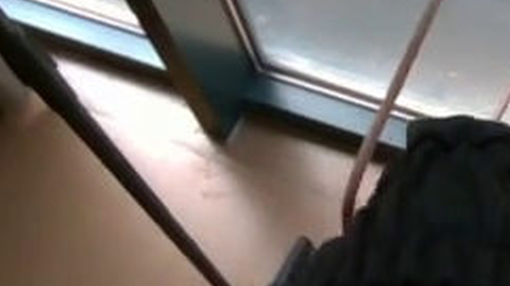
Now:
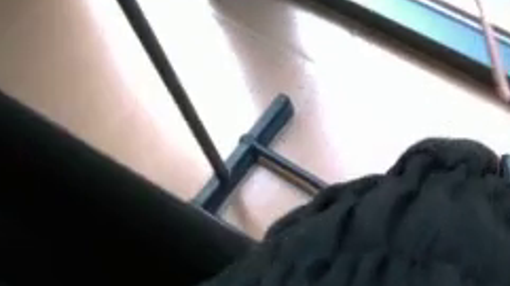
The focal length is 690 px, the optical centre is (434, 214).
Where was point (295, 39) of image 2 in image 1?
[306, 177]
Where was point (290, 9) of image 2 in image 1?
[298, 148]
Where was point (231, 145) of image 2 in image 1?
out of view
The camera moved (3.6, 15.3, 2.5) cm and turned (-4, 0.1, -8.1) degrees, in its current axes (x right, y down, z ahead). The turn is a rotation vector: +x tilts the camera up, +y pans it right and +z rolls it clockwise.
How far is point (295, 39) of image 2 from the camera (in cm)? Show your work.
In image 1: (306, 177)
Lens distortion: small
Corrected for the turn = (306, 177) rotated by (4, -0.1, 8.1) degrees = (314, 111)
Parallax in y = 111 - 39 = 72 px
Pixels from centre = 111 - 214 = -103 px
Depth = (focal length * move down - pixels from centre * move ahead) / parallax = (690 * 15.3 - (-103) * 2.5) / 72 = (10557 - (-257.5)) / 72 = 10814.5 / 72 = 150.2 cm
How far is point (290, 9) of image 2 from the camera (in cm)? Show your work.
In image 1: (298, 148)
Lens distortion: small
Corrected for the turn = (298, 148) rotated by (4, -0.1, 8.1) degrees = (310, 80)
Parallax in y = 80 - 9 = 71 px
Pixels from centre = 80 - 214 = -134 px
Depth = (focal length * move down - pixels from centre * move ahead) / parallax = (690 * 15.3 - (-134) * 2.5) / 71 = (10557 - (-335)) / 71 = 10892 / 71 = 153.4 cm
